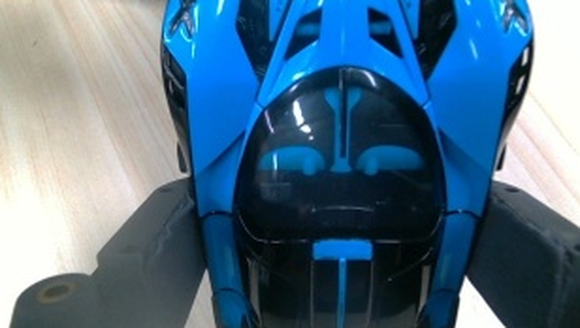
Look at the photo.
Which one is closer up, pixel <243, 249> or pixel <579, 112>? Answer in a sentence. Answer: Pretty sure it's pixel <243, 249>.
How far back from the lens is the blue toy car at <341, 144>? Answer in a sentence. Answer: Its depth is about 68 millimeters.
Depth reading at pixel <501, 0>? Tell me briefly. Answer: 64 millimeters, roughly.
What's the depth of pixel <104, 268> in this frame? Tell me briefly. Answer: Estimated at 63 millimeters.
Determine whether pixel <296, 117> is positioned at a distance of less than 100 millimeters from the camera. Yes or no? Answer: Yes.
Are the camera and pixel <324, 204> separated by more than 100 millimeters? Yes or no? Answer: No.
